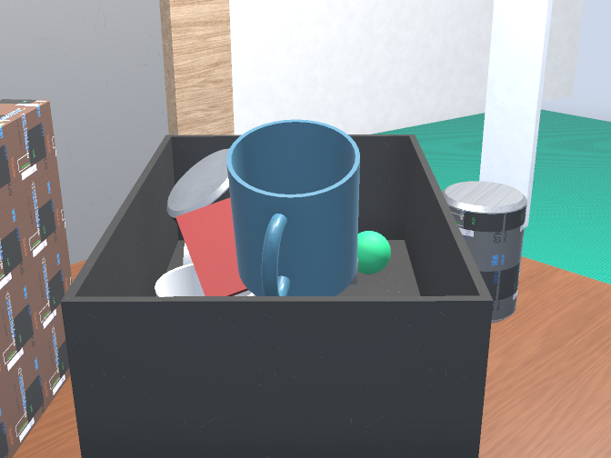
<question>Quick one: depth of the mug at (x=295, y=218)?
A. 499 mm
B. 1022 mm</question>
<answer>A</answer>
<question>Estimate depth: the ball at (x=372, y=253).
A. 1458 mm
B. 760 mm</question>
<answer>B</answer>
<question>What is the distance between the camera and the point at (x=348, y=257)?
A. 548 mm
B. 1014 mm</question>
<answer>A</answer>
<question>Which is farther from the spot the photo was taken from, the point at (x=546, y=297) or the point at (x=344, y=403)?
A. the point at (x=546, y=297)
B. the point at (x=344, y=403)</question>
<answer>A</answer>
<question>The point at (x=75, y=218) or the point at (x=483, y=223), which one's closer?
A. the point at (x=483, y=223)
B. the point at (x=75, y=218)</question>
<answer>A</answer>
<question>Which is at a greater distance from the camera, the point at (x=134, y=245) or the point at (x=85, y=74)?
A. the point at (x=85, y=74)
B. the point at (x=134, y=245)</question>
<answer>A</answer>
